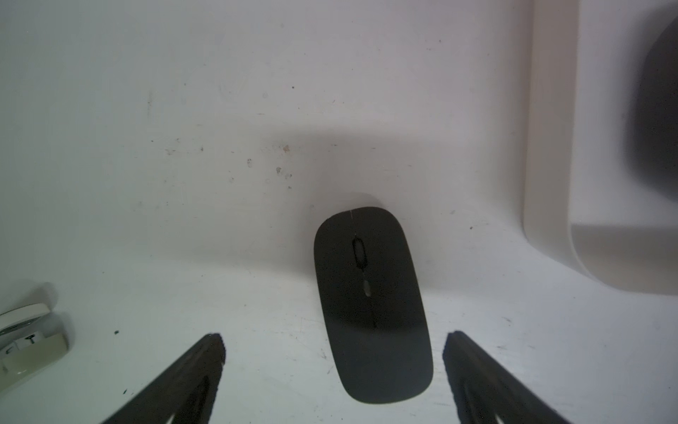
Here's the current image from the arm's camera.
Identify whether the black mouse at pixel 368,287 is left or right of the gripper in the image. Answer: Right.
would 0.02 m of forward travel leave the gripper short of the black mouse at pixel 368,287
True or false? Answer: True.
